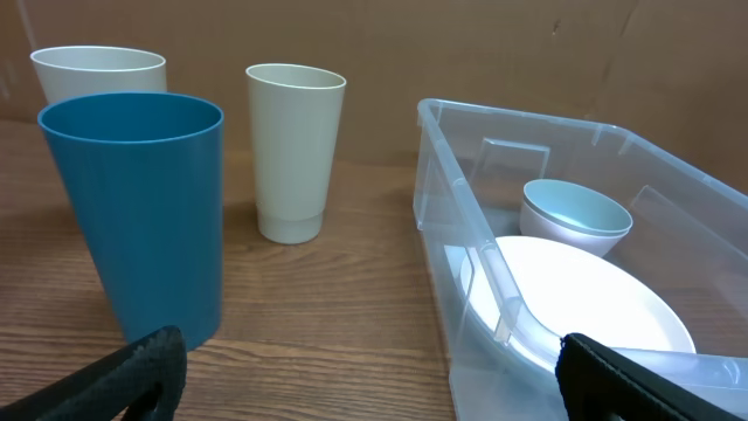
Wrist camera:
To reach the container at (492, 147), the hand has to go right.
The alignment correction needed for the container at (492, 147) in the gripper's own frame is 15cm to the right and 7cm down.
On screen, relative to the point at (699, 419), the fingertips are higher.
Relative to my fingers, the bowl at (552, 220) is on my right.
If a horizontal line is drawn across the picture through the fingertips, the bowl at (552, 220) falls above it.
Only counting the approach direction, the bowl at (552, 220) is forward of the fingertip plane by 29cm.
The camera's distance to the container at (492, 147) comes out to 49cm.
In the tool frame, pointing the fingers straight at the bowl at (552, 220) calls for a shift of 19cm to the right and 11cm down.
